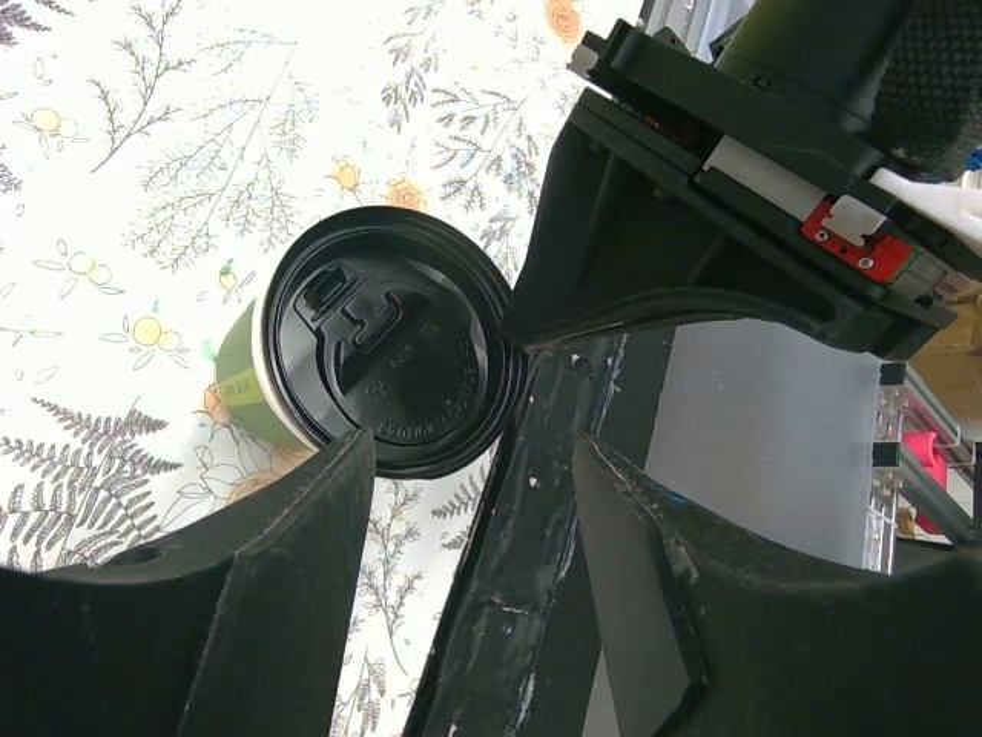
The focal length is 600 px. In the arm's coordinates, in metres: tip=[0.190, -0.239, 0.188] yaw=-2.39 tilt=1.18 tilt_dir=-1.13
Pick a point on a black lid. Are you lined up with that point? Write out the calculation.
Black lid: at (384, 338)
Going straight down, the gripper lands at: (262, 466)
Gap right in the picture ≈ 0.003 m
Gap up in the picture ≈ 0.040 m
Picture right, in the arm's axes = (cos(yaw), sin(yaw)) = (cos(-2.39), sin(-2.39)) = (-0.731, -0.683)
Picture up, in the arm's axes = (-sin(yaw), cos(yaw)) = (0.683, -0.731)
Move = gap right × picture right + gap up × picture up = 0.003 × (-0.731, -0.683) + 0.040 × (0.683, -0.731) = (0.025, -0.031) m
Goal = tip + move = (0.190, -0.239) + (0.025, -0.031) = (0.215, -0.270) m
Length of the move = √(0.025² + (-0.031)²) = 0.040 m
Lined up (within 0.02 m)? 0.040 ≥ 0.02, so no
